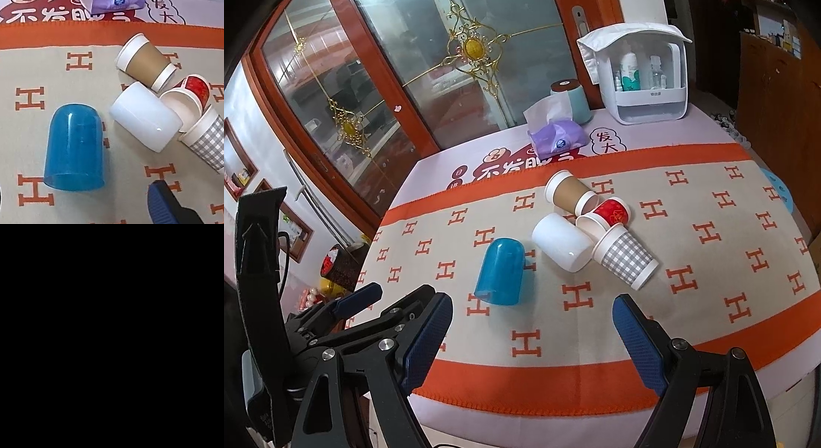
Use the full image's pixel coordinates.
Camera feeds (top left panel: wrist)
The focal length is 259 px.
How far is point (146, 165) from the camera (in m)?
0.36
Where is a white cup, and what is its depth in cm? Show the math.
Location: (145, 122)
Opposite edges: (120, 94), (171, 139)
Apparent size = √((171 − 120)² + (139 − 94)²) = 68 px
Physical size ≈ 9.4 cm
Depth = focal length × physical size / apparent size = 259 × 9.4 / 68 = 35.8 cm
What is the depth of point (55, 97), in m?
0.42
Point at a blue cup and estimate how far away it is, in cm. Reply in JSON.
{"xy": [74, 150], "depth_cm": 31.0}
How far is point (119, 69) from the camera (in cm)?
46.2
